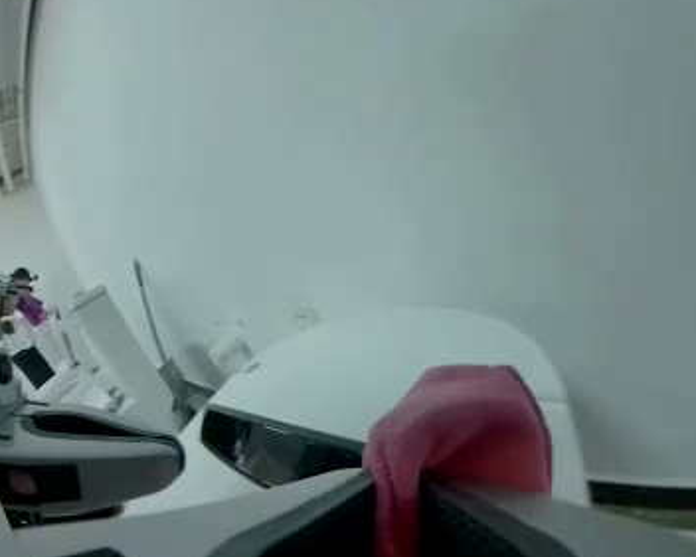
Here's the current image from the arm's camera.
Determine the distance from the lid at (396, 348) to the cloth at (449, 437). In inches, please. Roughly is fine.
7 inches
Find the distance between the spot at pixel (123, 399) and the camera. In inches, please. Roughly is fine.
31 inches
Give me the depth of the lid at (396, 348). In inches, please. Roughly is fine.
11 inches
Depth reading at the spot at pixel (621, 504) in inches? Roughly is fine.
13 inches
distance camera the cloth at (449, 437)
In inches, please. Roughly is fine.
4 inches
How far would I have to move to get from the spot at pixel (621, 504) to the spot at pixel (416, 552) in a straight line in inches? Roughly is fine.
25 inches
